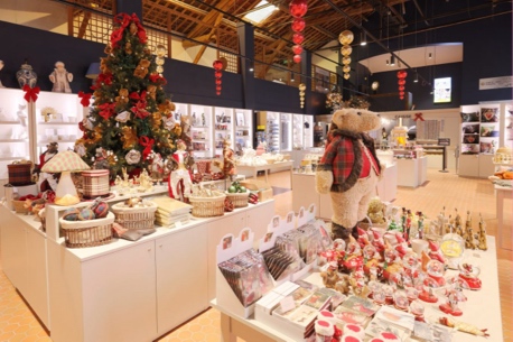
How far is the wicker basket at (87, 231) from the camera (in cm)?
201.6
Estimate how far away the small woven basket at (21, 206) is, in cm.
275.4
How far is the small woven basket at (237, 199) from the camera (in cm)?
307.4
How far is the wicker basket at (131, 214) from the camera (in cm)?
231.8
